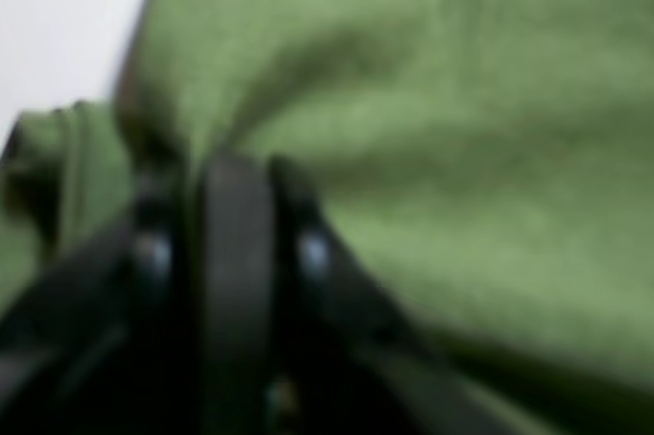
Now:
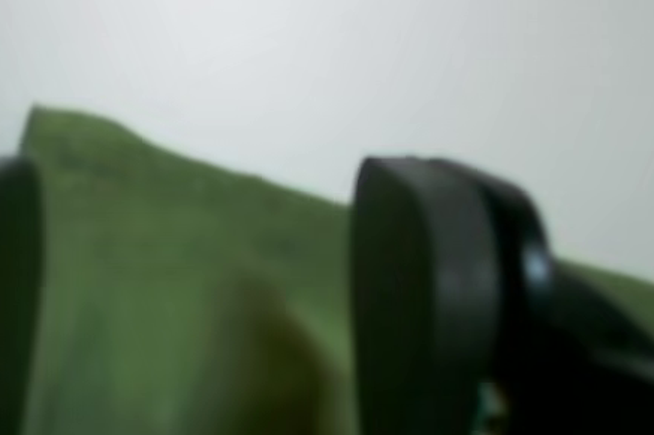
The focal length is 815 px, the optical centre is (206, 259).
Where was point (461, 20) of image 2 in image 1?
out of view
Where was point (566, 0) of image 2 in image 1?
out of view
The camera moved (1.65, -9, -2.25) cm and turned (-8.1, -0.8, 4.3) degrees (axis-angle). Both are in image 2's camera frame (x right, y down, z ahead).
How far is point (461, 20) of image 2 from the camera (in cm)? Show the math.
Match in image 1: out of view, so can't triangulate
Estimated depth ~ 16.4 cm
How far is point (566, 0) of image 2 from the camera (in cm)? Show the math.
Match in image 1: out of view, so can't triangulate
Estimated depth ~ 16.6 cm
